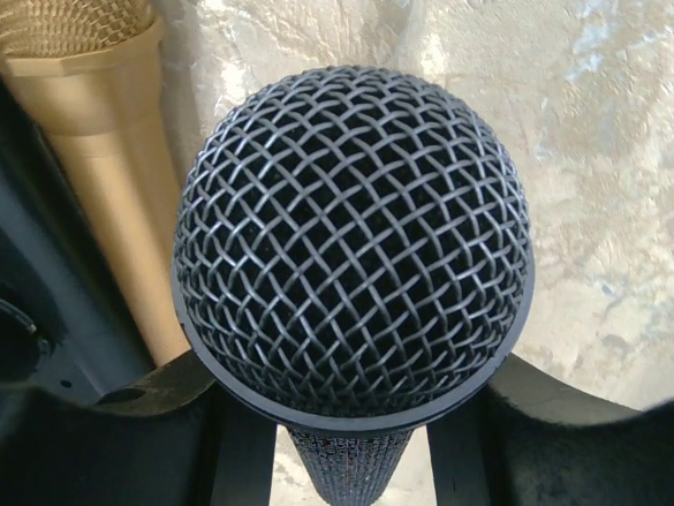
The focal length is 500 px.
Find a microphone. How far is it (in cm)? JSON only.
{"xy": [351, 270], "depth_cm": 6.6}
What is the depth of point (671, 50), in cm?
17.4
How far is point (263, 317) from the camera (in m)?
0.070
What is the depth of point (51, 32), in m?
0.127
